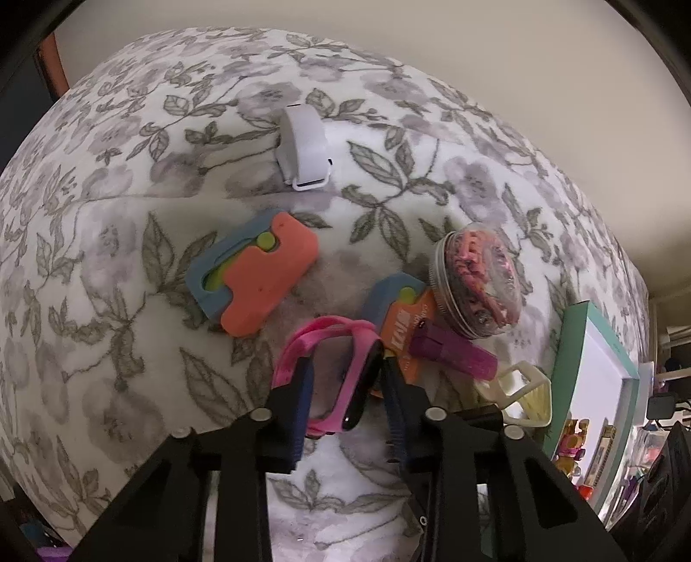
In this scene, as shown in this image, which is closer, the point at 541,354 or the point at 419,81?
the point at 541,354

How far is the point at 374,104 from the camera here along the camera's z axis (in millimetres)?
206

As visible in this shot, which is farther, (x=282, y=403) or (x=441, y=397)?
(x=441, y=397)

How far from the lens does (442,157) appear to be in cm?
20.0

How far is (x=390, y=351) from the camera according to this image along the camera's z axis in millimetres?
131

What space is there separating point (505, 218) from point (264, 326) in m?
0.217

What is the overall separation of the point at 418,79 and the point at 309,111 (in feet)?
0.713

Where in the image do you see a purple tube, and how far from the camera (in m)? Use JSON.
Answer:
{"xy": [453, 350], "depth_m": 0.133}

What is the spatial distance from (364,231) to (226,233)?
0.087 meters

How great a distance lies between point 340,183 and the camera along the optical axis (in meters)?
0.174

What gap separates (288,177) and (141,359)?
0.489 ft

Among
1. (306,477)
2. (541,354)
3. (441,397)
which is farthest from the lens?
(541,354)

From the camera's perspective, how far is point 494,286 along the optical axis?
5.40 inches

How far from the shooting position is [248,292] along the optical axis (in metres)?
0.127

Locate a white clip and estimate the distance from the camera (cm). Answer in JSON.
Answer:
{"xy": [304, 151], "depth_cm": 13.5}

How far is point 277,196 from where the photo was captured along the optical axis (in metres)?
0.156

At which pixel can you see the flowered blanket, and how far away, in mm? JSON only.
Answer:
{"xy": [129, 216], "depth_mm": 136}

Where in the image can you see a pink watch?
(345,342)

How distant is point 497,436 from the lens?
67 mm

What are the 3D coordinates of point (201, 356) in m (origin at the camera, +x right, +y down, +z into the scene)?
(-0.080, 0.033, 0.131)

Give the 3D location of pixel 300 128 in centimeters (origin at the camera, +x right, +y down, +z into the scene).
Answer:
(-2.5, -9.7, 13.0)
